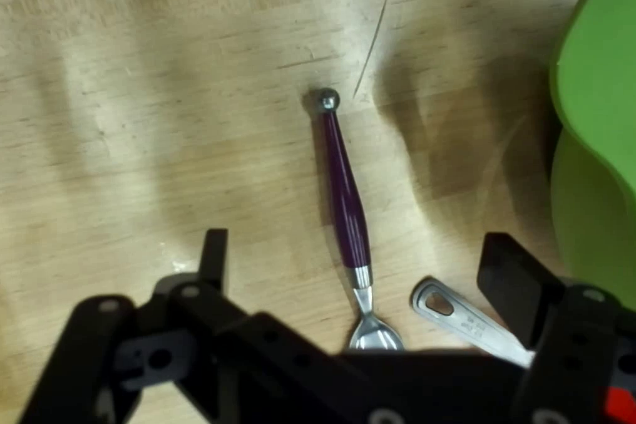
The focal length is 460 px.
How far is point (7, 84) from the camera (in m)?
0.190
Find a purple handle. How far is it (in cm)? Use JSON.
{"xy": [348, 206], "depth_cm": 21.4}
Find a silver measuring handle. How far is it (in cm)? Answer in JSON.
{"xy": [469, 325], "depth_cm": 23.5}
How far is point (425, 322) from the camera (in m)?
0.248
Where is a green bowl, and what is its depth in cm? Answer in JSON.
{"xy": [591, 131], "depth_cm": 14.7}
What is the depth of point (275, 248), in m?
0.224
